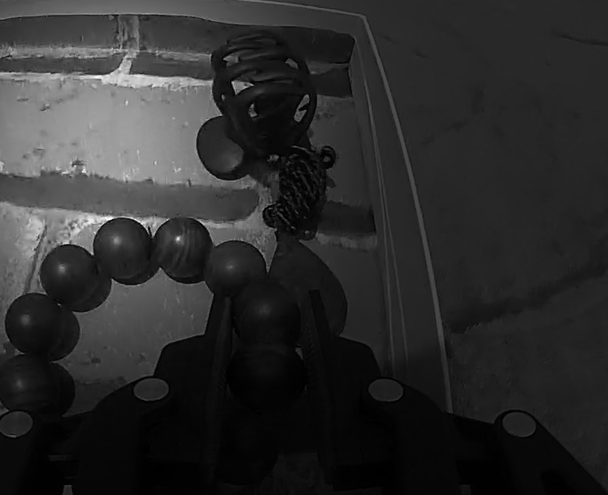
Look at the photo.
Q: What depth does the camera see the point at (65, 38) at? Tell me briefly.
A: 19.0 centimeters from the camera.
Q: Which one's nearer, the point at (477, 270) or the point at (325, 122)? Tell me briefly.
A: Looks like the point at (477, 270).
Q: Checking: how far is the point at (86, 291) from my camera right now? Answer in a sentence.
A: Its depth is about 12.6 centimeters.
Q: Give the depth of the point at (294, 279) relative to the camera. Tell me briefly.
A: Around 14.5 centimeters.
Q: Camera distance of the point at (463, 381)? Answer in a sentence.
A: It's 14.4 centimeters away.
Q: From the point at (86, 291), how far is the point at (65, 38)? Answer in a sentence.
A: It comes to 15.2 centimeters.
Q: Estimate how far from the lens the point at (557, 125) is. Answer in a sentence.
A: The camera is 22.7 centimeters from the point at (557, 125).
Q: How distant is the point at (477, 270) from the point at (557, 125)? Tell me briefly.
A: 12.8 centimeters
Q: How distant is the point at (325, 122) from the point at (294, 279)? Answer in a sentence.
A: They're about 8.5 centimeters apart.
